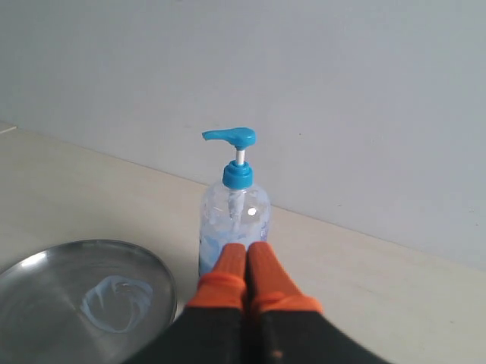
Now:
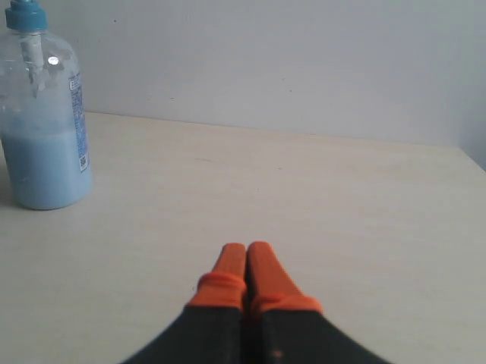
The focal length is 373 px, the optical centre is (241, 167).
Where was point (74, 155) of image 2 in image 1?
hidden
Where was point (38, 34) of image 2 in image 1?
[244, 191]
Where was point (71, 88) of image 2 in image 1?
[262, 235]
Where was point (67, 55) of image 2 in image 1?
[264, 209]
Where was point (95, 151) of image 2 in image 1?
hidden
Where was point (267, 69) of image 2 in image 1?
[452, 200]
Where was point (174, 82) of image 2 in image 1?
[345, 193]
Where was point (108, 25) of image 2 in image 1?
[293, 137]
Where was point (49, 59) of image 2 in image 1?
[249, 210]
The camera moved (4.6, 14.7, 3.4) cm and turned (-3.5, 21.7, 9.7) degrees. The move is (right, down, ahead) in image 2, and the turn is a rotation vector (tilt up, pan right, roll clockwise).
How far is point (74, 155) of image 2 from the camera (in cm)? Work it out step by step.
Match in image 1: hidden, so can't triangulate
Depth ~ 42.7 cm
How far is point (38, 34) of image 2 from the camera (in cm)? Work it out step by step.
Match in image 1: (244, 191)
Lens distortion: small
Corrected for the turn = (244, 191) rotated by (3.5, -21.7, -9.7) degrees = (99, 181)
Shift in y = 181 - 34 = 147 px
Pixels from centre = 181 - 167 = 14 px
Depth = (focal length * move down - pixels from centre * move ahead) / shift = (373 * 14.7 - 14 * 3.4) / 147 = (5483.1 - 47.6) / 147 = 5435.5 / 147 = 37.0 cm
